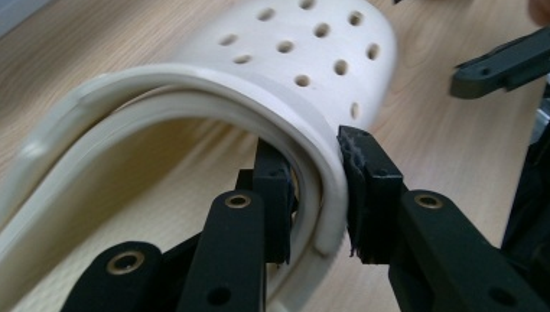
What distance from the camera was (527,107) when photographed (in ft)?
0.90

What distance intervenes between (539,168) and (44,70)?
0.39 metres

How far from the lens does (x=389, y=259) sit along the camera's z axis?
0.08 meters

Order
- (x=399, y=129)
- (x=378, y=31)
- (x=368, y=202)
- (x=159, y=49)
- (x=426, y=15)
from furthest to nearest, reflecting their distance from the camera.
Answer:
(x=426, y=15)
(x=399, y=129)
(x=159, y=49)
(x=378, y=31)
(x=368, y=202)

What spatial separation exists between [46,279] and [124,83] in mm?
109

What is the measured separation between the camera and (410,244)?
0.07 meters

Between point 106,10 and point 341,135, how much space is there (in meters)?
0.17

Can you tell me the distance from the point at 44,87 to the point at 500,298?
0.20 metres

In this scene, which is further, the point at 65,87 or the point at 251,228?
the point at 65,87

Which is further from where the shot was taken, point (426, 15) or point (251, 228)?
point (426, 15)

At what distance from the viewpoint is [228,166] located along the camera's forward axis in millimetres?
182

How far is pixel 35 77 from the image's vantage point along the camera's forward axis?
16.6 cm

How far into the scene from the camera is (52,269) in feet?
0.45

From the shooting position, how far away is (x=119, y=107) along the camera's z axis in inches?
3.43

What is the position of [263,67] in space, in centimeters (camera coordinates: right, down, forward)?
(-0.4, -3.0, 10.7)

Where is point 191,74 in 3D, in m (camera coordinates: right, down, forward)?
(-0.021, -0.021, 0.079)

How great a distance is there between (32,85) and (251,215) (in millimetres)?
162

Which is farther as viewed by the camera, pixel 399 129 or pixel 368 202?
pixel 399 129

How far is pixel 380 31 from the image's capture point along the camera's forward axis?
0.482 ft

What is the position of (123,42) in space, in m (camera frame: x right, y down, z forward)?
(-0.089, -0.067, 0.184)

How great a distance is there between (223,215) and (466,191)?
0.727 ft

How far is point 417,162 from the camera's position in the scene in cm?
22.2

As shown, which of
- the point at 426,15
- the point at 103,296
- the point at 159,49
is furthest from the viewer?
the point at 426,15
